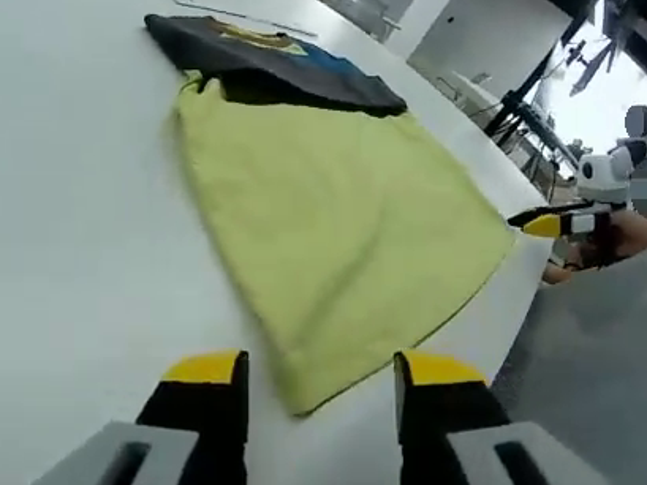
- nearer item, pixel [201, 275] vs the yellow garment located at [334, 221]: pixel [201, 275]
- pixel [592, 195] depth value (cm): 33.6
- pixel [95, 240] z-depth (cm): 12.2
